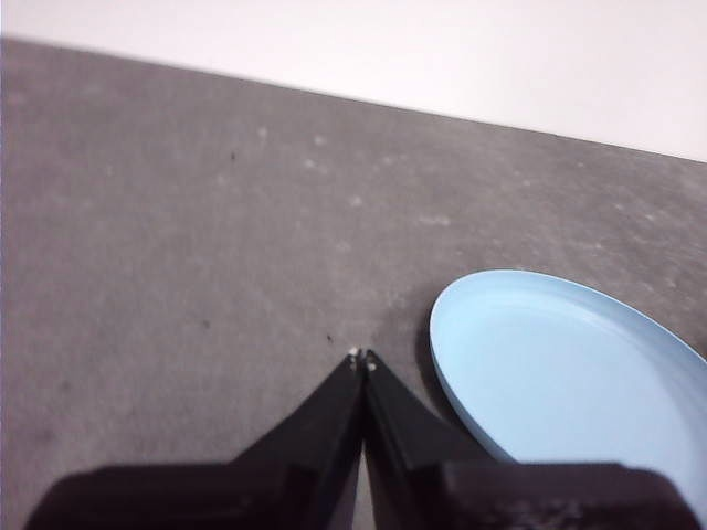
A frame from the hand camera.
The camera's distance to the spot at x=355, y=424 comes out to 0.107 meters.
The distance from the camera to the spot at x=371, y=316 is 0.340 meters.
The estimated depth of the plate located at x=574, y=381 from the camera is 0.327 meters.
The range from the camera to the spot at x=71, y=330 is 0.269 meters.
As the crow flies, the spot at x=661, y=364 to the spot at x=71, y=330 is 0.382 meters.
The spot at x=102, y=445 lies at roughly 0.221 meters from the camera.
